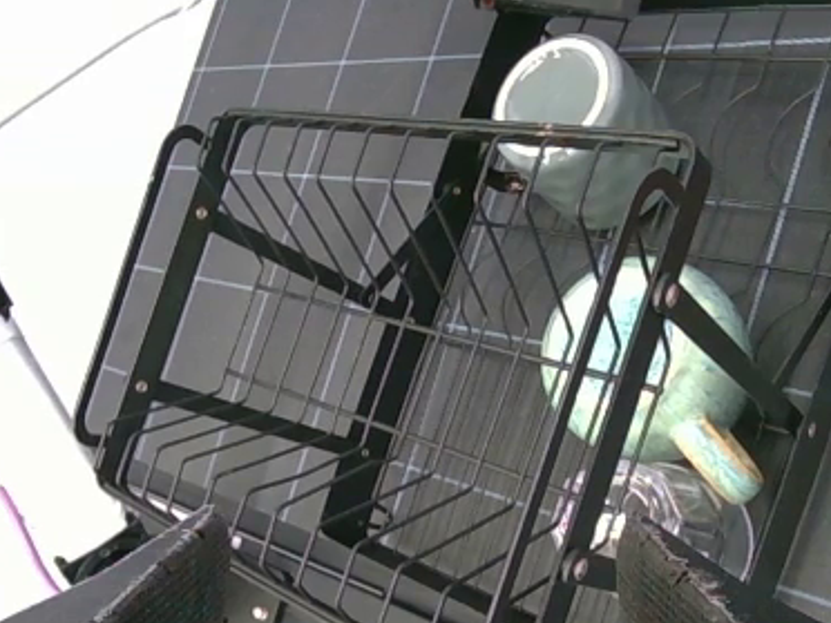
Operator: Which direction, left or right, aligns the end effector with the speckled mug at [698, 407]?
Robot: Right.
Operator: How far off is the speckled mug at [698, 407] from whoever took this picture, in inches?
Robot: 16.7 inches.
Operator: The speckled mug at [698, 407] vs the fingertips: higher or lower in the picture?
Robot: Higher.
